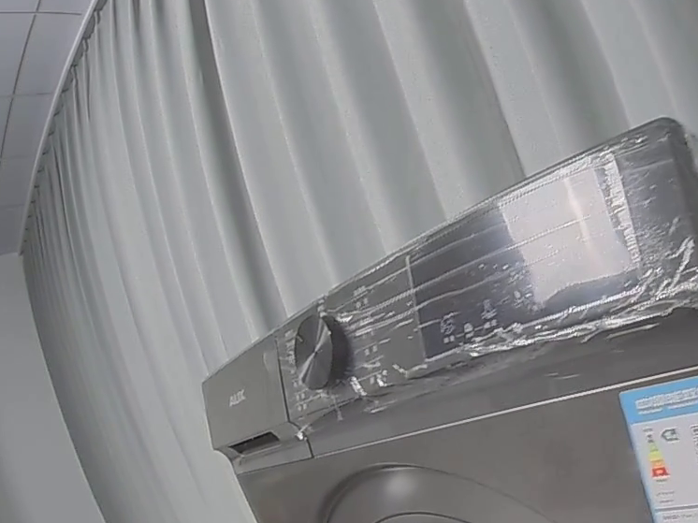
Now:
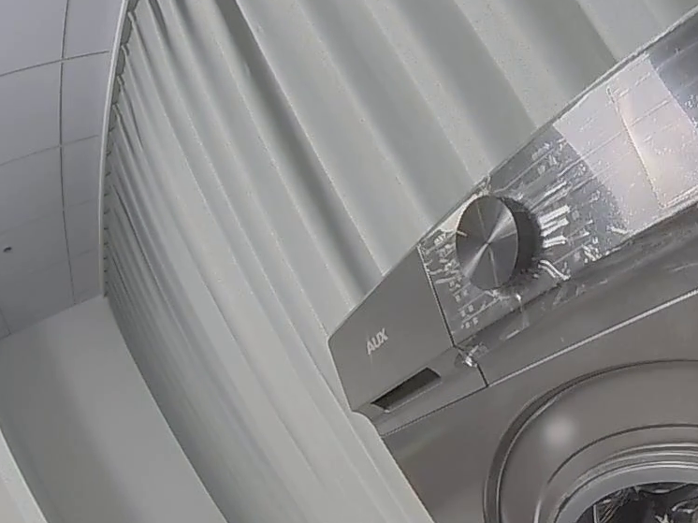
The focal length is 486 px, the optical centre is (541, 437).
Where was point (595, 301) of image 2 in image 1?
[387, 413]
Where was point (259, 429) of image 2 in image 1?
[147, 429]
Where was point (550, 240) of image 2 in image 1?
[357, 362]
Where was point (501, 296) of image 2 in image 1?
[322, 394]
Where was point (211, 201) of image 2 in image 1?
[142, 196]
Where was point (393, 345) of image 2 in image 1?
[248, 405]
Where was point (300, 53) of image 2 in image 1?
[251, 80]
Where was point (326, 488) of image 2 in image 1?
[203, 499]
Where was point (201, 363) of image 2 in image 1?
[102, 350]
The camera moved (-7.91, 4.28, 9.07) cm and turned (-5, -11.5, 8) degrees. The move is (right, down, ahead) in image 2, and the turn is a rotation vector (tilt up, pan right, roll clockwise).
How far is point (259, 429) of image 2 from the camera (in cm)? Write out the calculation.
Same point in image 1: (147, 429)
Lens distortion: too large to triangulate
Depth ≈ 208.0 cm
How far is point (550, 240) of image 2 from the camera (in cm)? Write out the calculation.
Same point in image 1: (357, 362)
Lens distortion: too large to triangulate
Depth ≈ 27.5 cm
